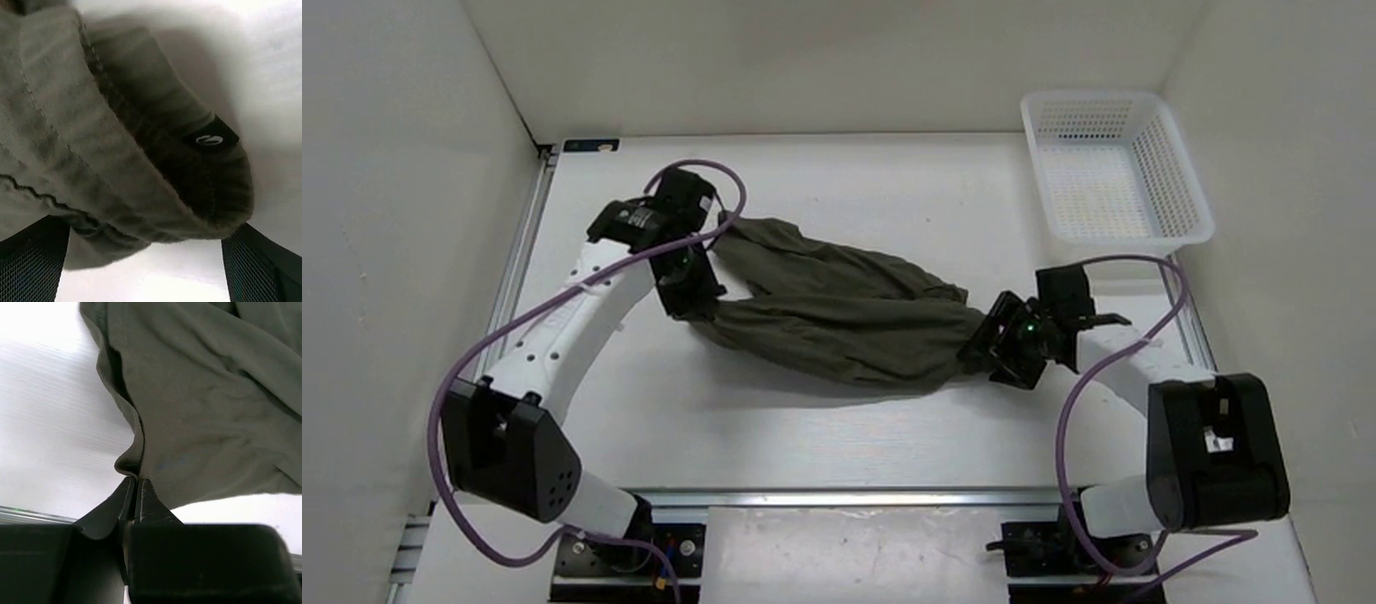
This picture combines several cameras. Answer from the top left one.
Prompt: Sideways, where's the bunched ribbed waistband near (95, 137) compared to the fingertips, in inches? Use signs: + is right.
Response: -0.4

